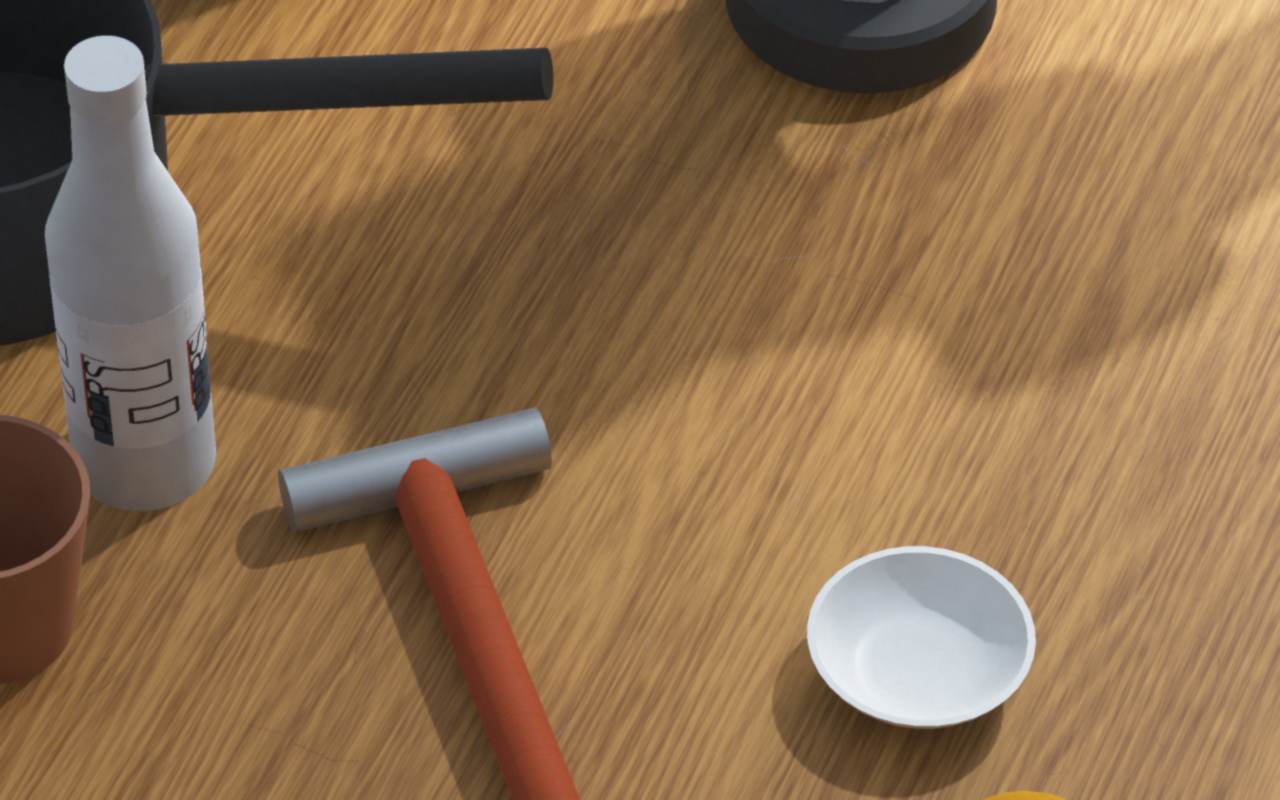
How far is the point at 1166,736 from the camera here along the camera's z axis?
1.934 metres

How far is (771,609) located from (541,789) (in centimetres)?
14.6

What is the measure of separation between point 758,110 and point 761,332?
0.435ft

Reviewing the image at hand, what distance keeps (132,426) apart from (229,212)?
180 mm

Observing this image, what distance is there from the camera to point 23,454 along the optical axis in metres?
1.937

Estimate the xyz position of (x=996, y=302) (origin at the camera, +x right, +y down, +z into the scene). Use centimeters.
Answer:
(15.3, -4.2, 208.6)

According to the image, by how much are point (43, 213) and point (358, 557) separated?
19.5 cm

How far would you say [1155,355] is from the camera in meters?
2.067

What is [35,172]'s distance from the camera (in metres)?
2.125

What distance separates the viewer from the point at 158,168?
1.893m

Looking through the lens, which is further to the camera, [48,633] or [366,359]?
[366,359]

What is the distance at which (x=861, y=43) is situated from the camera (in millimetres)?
2142

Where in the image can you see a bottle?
(128, 295)

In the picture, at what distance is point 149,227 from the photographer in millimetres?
1893

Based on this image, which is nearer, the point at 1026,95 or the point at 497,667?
the point at 497,667

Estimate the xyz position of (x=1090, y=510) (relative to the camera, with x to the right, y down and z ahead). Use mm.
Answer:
(187, 46, 2010)

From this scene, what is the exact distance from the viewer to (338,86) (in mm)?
2020
